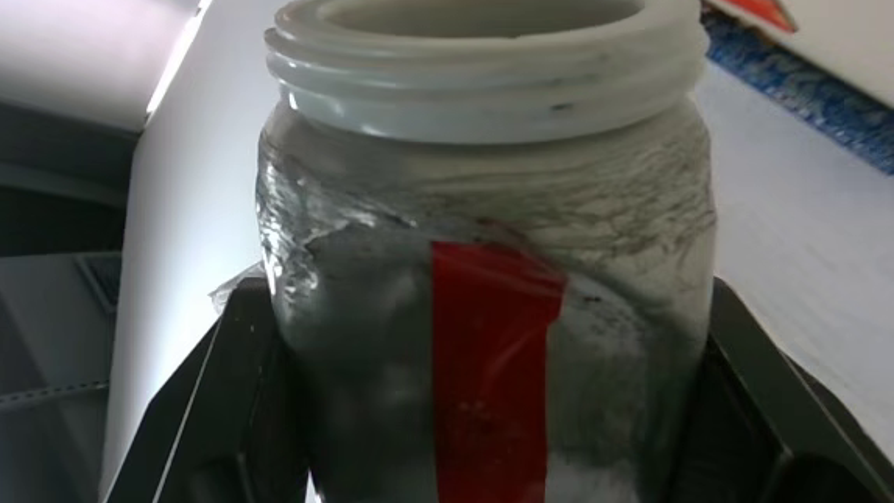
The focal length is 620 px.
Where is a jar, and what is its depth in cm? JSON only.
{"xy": [489, 355], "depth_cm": 5.9}
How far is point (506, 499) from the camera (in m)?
0.066
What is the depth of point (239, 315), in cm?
7.5
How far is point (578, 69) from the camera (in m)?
0.054
